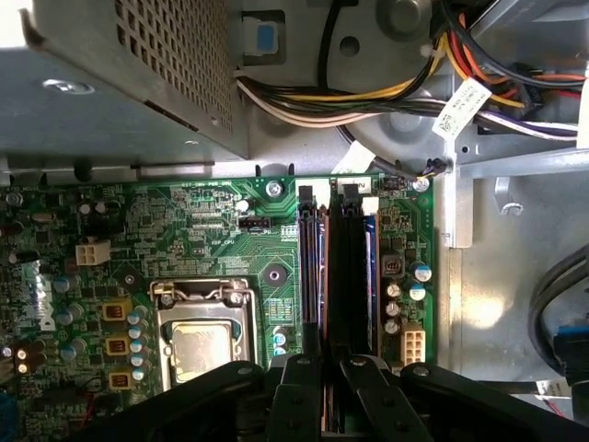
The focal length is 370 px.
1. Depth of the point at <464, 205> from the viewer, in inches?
7.3 in.
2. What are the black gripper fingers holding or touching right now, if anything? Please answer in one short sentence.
They seem to be gripping or touching a memory module in the slots on the green circuit board.
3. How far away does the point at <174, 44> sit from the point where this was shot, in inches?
3.2 in.
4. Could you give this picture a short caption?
Robot gripper working inside an open computer
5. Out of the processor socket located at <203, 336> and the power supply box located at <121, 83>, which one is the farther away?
The processor socket.
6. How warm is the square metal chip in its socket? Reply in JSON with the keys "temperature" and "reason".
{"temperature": null, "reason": "A photo can't show how warm the chip is."}
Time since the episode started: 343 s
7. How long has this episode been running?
343 seconds
